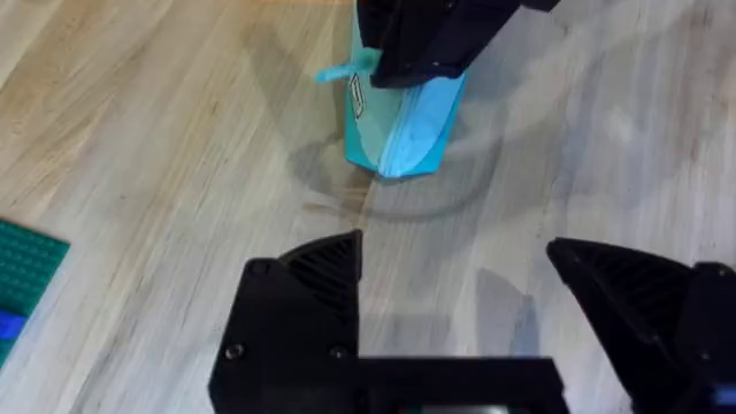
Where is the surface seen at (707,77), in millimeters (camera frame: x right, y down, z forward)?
(313, -122, 382)

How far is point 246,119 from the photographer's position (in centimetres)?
35.0

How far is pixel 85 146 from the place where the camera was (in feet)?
1.11

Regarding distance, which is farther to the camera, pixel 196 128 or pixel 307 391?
pixel 196 128

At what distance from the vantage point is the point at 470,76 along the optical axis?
1.218 feet

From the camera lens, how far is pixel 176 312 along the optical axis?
0.992 ft

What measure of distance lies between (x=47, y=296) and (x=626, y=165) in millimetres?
462

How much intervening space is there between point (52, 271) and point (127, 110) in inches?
5.44

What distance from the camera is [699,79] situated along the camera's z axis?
382 millimetres

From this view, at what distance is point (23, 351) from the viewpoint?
29.1 cm

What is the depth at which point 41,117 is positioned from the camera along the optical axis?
344 millimetres

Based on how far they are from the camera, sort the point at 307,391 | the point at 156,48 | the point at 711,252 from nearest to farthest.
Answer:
the point at 307,391 → the point at 711,252 → the point at 156,48

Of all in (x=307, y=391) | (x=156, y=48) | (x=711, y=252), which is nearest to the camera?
(x=307, y=391)

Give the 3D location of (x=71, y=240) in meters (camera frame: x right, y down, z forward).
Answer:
(-0.220, 0.022, 0.315)

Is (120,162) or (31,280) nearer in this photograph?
(31,280)

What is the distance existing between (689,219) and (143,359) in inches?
16.99

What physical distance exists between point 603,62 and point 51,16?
0.50m

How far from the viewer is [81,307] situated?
0.30 metres

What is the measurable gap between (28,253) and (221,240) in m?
0.14

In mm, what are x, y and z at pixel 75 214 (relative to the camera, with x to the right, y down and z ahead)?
(-222, 3, 321)

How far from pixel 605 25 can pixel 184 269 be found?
1.409ft

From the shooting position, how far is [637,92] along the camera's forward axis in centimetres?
37.4
